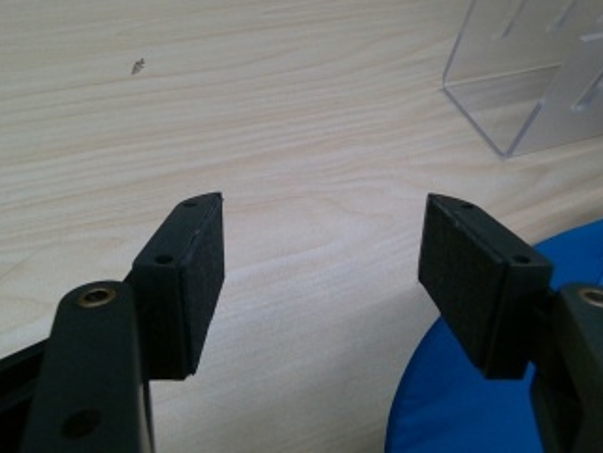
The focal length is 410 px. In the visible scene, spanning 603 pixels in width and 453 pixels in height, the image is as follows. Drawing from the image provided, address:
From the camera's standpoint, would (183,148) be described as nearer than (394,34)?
Yes

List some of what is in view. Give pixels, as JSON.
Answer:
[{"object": "clear acrylic stand", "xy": [577, 76]}]

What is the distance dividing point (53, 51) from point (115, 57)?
0.125ft

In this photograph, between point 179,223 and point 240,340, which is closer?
point 179,223

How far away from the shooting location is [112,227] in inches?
6.89

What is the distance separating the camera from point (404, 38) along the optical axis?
0.277m

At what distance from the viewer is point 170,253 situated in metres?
0.078

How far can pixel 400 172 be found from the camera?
205 mm

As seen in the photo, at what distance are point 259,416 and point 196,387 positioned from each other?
0.93 inches

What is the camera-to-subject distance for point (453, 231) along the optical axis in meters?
0.093

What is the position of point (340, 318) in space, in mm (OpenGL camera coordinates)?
(15, -35, -158)

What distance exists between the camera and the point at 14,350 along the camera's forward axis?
0.143 metres

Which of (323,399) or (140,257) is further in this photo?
(323,399)

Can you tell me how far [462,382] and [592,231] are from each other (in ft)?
0.247

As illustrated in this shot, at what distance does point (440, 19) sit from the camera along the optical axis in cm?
29.5

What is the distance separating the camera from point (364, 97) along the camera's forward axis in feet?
0.780

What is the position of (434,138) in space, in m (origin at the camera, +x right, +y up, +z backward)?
(0.072, 0.047, -0.221)

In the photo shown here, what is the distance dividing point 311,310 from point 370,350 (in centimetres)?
2.6
